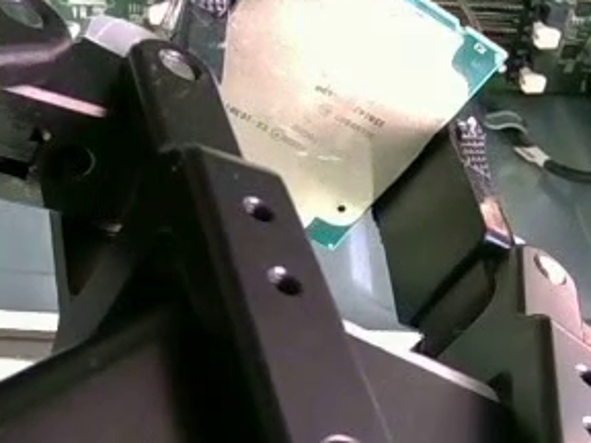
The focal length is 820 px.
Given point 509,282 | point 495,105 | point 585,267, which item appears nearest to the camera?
point 509,282

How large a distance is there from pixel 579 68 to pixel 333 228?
213 mm

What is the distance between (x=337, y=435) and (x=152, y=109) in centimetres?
5.3

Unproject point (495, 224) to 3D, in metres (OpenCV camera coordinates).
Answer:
(0.035, 0.001, 0.146)

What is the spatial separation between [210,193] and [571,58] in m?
0.284

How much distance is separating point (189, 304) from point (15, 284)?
167 millimetres

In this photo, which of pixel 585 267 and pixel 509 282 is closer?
pixel 509 282

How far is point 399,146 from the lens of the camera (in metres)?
0.158

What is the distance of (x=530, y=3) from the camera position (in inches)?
12.40

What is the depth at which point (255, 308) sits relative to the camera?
3.08 inches

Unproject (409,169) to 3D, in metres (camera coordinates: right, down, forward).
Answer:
(0.022, -0.010, 0.161)

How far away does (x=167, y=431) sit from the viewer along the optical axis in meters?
0.071

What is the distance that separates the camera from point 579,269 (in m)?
0.276

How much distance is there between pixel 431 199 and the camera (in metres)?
0.156

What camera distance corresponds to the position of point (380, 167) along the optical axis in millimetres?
160

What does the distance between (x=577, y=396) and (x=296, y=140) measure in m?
0.077

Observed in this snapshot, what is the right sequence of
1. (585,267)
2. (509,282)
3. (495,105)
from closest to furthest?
(509,282), (585,267), (495,105)

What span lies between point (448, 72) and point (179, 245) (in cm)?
7.8

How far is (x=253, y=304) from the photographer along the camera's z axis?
0.079 metres

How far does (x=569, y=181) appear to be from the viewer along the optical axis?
0.311 meters

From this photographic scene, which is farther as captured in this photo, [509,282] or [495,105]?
[495,105]

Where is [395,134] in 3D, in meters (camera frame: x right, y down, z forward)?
(0.019, -0.016, 0.156)
